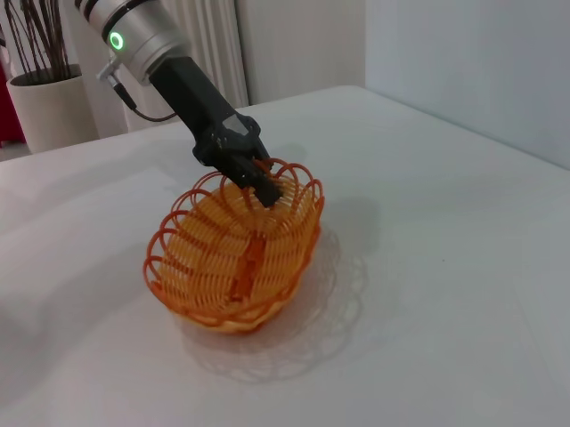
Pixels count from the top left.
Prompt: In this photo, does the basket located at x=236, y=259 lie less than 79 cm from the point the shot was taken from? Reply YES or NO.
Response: YES

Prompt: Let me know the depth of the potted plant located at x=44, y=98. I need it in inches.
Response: roughly 75.0 in

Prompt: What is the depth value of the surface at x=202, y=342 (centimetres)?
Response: roughly 37.8 cm

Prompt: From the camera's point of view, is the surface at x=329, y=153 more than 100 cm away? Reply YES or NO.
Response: NO

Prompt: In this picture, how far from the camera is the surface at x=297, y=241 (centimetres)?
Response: roughly 42.6 cm

